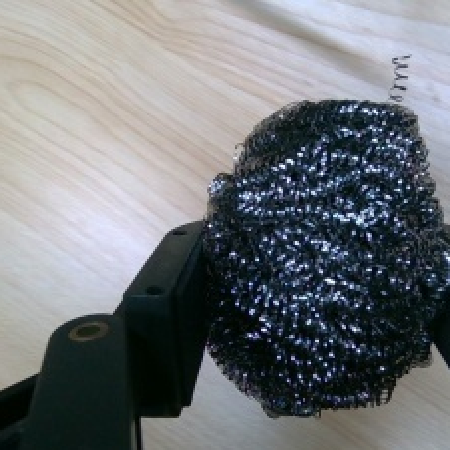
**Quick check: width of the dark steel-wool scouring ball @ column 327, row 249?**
4.3 cm

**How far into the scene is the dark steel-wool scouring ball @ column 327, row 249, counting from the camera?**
6.9 cm

